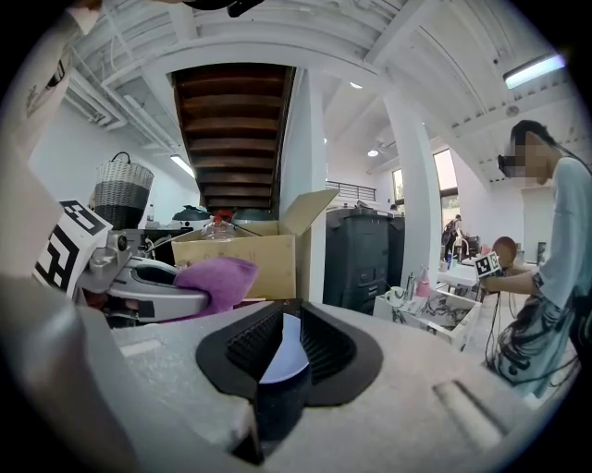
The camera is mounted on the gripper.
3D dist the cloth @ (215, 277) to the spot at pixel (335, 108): 280 centimeters.
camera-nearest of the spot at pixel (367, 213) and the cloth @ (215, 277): The cloth @ (215, 277).
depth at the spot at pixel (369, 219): 95 centimeters.
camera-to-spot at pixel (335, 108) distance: 179 centimeters.
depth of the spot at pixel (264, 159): 185 centimeters.
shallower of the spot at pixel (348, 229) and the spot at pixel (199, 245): The spot at pixel (199, 245).
